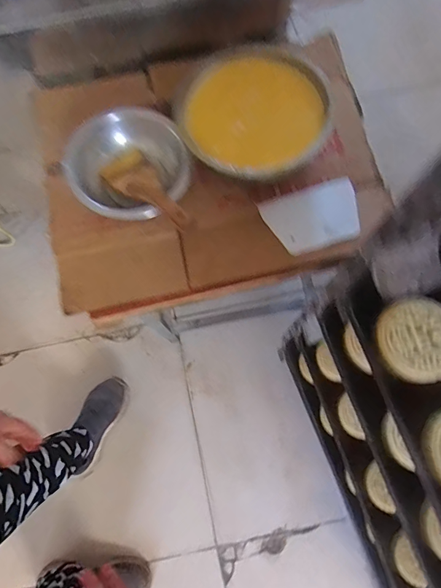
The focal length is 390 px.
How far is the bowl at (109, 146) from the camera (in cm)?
58.4
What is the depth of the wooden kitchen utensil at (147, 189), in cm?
56.9
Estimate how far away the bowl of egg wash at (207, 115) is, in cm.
59.3
